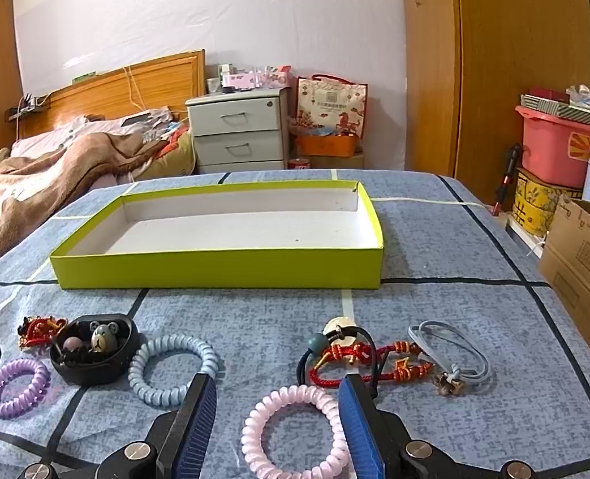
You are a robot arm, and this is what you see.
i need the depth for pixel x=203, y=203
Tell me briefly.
Looking through the camera, pixel x=203, y=203 is about 37.5 centimetres away.
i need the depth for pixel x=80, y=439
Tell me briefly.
Looking through the camera, pixel x=80, y=439 is about 13.2 centimetres away.
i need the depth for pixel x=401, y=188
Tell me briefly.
Looking through the camera, pixel x=401, y=188 is about 42.9 centimetres away.
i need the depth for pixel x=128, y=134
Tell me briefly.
Looking through the camera, pixel x=128, y=134 is about 138.0 centimetres away.
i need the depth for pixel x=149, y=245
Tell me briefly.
Looking through the camera, pixel x=149, y=245 is about 31.9 centimetres away.
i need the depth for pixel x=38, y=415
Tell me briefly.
Looking through the camera, pixel x=38, y=415 is about 14.1 centimetres away.
